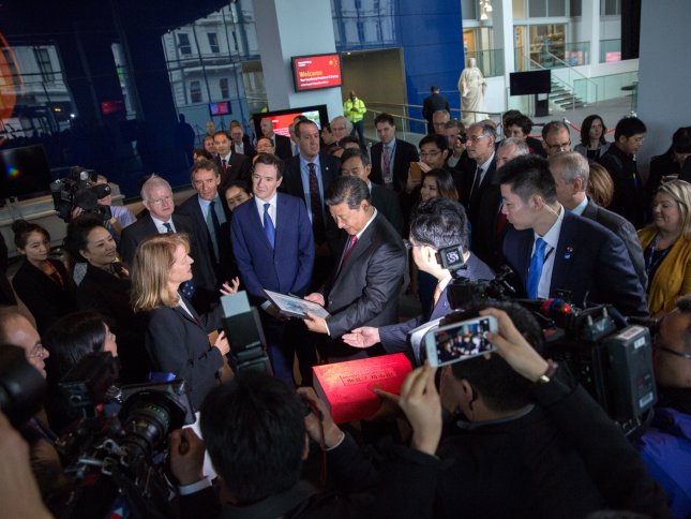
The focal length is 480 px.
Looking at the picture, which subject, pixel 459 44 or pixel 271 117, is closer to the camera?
pixel 271 117

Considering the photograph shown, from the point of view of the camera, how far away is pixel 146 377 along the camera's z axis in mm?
2628

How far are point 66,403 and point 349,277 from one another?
158cm

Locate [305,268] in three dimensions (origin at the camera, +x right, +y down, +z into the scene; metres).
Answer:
(-0.30, 0.07, 3.56)

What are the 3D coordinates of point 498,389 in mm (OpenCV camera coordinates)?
(405, 344, 1256)

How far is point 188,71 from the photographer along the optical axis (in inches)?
443

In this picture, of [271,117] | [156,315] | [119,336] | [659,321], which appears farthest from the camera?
[271,117]

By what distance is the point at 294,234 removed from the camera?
11.5 ft

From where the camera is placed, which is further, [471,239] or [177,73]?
[177,73]

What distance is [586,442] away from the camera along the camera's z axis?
115cm

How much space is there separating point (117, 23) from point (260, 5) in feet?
13.8

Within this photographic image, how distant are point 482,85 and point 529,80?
2323 mm

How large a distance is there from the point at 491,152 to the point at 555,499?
10.7 feet

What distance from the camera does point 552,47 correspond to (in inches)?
777

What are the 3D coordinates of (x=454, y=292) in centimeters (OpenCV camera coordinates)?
(41, 12, 180)

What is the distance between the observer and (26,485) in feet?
2.98

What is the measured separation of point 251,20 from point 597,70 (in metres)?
15.4

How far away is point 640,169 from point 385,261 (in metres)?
3.77

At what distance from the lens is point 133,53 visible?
1055 cm

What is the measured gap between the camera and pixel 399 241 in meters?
2.70

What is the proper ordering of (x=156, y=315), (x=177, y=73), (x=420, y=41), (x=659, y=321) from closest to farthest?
(x=659, y=321), (x=156, y=315), (x=177, y=73), (x=420, y=41)

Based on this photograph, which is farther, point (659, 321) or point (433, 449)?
point (659, 321)

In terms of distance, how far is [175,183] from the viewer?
11440 millimetres
